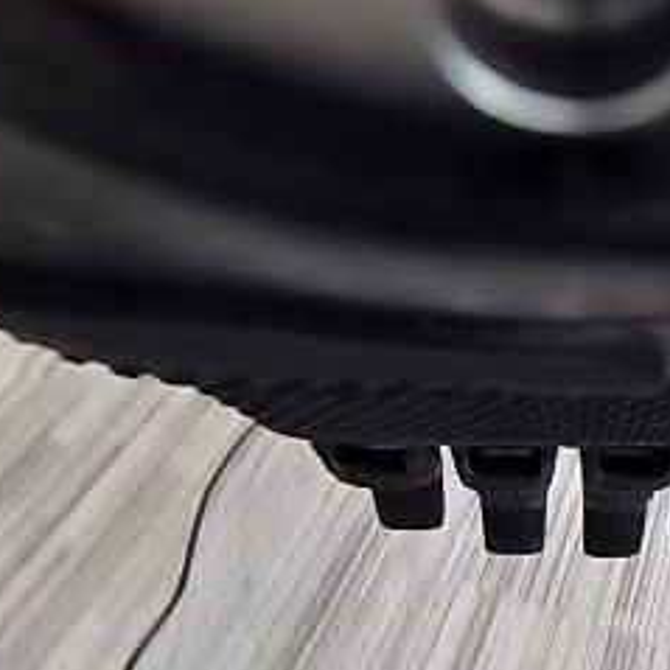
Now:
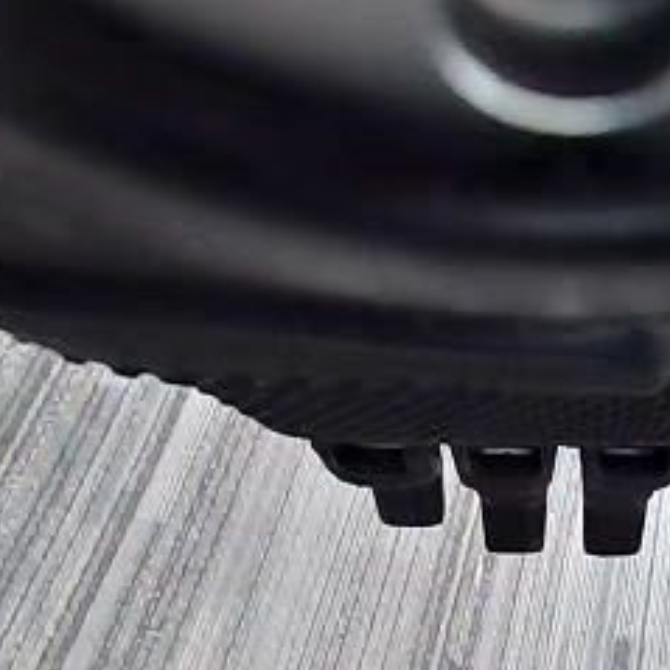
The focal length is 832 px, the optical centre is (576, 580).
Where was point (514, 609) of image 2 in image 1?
out of view
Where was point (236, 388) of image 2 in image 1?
on the gripper
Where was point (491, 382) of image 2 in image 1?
on the gripper
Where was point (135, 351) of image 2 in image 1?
on the gripper
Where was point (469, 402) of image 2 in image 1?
on the gripper
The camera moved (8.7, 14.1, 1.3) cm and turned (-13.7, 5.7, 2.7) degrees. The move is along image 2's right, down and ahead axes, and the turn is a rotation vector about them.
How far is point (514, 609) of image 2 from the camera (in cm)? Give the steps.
Same point in image 1: out of view, so can't triangulate
Depth by eye ~ 69.0 cm
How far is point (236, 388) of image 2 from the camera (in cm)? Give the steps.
Same point in image 1: it moves with the camera, so can't triangulate
Depth by eye ~ 7.3 cm
